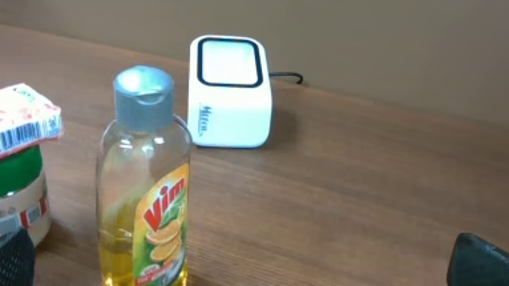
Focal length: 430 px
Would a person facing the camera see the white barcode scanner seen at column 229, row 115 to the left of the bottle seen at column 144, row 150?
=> yes
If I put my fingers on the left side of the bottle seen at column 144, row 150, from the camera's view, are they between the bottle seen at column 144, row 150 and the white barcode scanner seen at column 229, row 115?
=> no
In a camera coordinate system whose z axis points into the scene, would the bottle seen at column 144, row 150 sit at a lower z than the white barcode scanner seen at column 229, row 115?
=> yes
